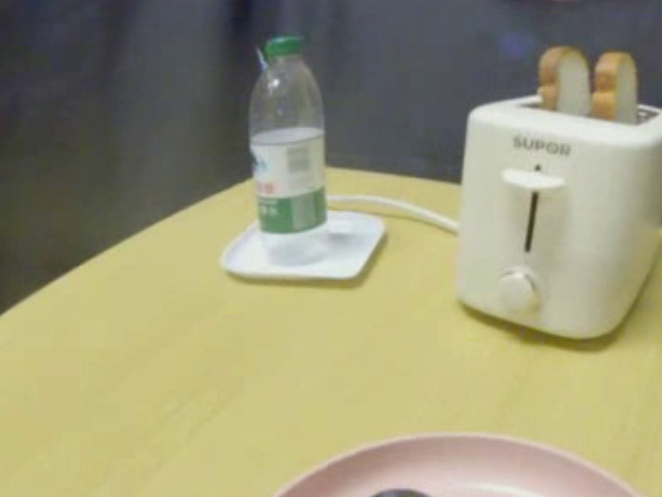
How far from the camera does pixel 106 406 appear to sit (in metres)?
0.361

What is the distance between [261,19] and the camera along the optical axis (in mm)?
911

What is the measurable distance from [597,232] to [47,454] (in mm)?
390

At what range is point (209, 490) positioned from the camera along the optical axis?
0.902 feet

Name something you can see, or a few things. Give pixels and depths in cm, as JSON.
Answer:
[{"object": "pale yellow wooden table", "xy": [80, 459], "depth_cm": 31.5}]

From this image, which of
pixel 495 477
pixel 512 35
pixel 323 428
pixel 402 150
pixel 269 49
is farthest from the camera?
pixel 402 150

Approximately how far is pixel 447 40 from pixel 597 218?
0.539 meters

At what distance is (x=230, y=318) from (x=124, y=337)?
0.093 meters

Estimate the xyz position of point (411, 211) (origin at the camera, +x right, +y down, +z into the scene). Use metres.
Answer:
(0.083, -0.046, 0.605)

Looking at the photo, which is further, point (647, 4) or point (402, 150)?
point (402, 150)

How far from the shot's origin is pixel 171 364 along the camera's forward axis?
0.393 meters

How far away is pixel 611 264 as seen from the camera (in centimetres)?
32.9

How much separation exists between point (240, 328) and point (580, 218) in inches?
10.12

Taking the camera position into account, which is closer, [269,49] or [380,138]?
[269,49]

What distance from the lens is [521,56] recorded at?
2.283ft

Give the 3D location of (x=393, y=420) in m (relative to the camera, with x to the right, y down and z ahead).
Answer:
(0.034, 0.112, 0.308)

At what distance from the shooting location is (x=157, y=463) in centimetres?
30.1

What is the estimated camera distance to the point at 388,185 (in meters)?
0.722
